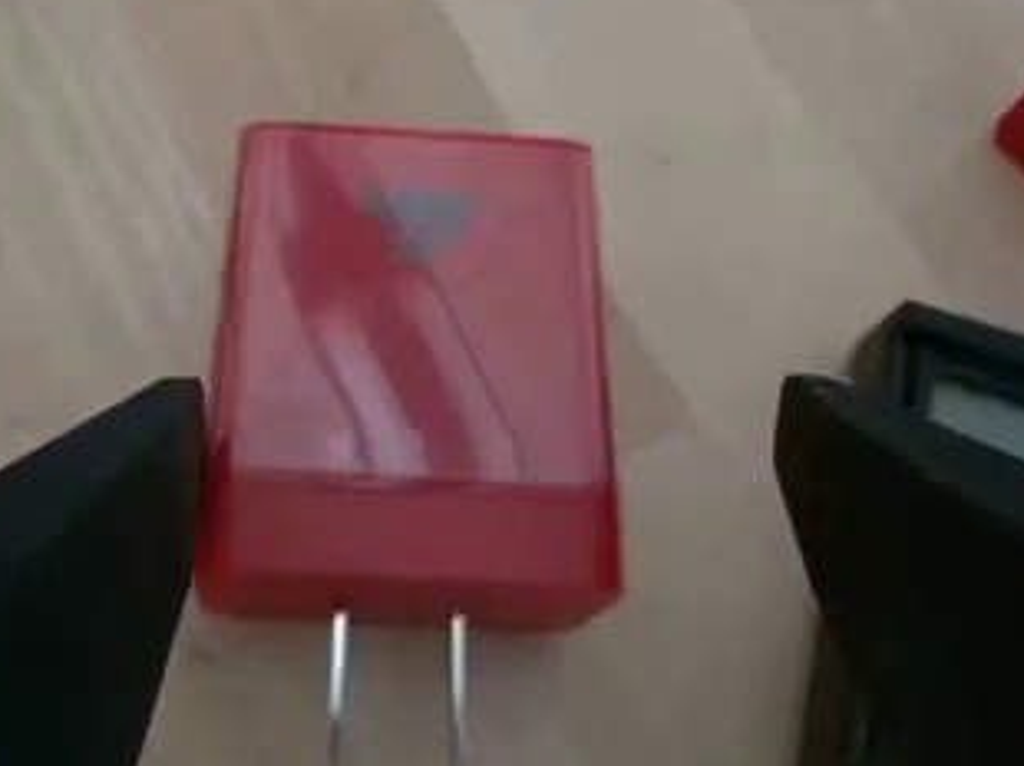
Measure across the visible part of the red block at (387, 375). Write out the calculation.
Actual size: about 4.4 cm
Endpoints: (217, 366), (606, 387)
Apparent size = sqrt((606 - 217)^2 + (387 - 366)^2) = 390 px
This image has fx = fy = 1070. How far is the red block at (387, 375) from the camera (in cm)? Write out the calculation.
Depth = focal length * actual size / apparent size = 1070 * 4.4 / 390 = 12.1 cm
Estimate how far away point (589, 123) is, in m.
0.17
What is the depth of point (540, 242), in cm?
12.9
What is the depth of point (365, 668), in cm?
12.8
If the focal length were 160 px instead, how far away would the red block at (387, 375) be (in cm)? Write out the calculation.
Depth = focal length * actual size / apparent size = 160 * 4.4 / 390 = 1.8 cm
